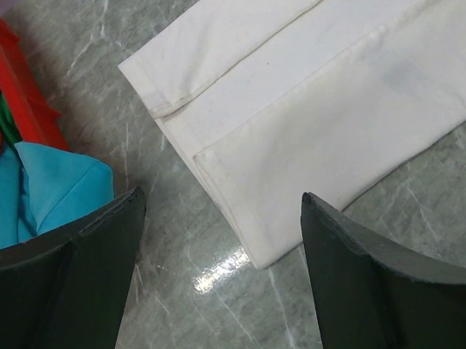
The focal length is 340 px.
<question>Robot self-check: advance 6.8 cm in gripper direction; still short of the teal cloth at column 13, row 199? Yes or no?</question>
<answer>Yes.</answer>
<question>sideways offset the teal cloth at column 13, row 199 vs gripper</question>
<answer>22.2 cm to the left.</answer>
